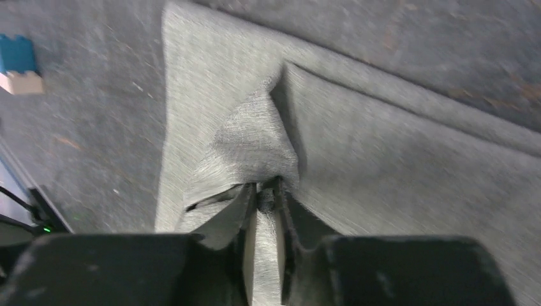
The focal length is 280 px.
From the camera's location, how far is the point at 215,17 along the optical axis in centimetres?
15.9

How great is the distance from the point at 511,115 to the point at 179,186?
8.12 inches

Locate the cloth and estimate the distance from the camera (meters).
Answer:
(255, 140), 0.147 meters

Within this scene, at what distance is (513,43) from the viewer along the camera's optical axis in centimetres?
9.3

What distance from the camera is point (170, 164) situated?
224 millimetres

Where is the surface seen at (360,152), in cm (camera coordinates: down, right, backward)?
(-0.1, 4.3, -13.2)

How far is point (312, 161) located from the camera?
14.7 centimetres

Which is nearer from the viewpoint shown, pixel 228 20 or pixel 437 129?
pixel 437 129

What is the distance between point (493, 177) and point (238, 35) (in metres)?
0.134

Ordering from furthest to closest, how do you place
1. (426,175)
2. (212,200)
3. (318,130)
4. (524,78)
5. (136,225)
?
1. (136,225)
2. (212,200)
3. (318,130)
4. (426,175)
5. (524,78)

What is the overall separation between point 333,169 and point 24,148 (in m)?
0.537

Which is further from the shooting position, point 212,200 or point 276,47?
point 212,200

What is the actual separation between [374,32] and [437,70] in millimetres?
30

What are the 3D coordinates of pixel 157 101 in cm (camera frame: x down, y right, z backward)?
(-4.1, -8.7, -21.4)

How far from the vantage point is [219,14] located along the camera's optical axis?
0.521 ft

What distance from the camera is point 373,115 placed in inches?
4.86

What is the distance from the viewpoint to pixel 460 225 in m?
0.111

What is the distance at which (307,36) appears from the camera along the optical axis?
0.436 feet
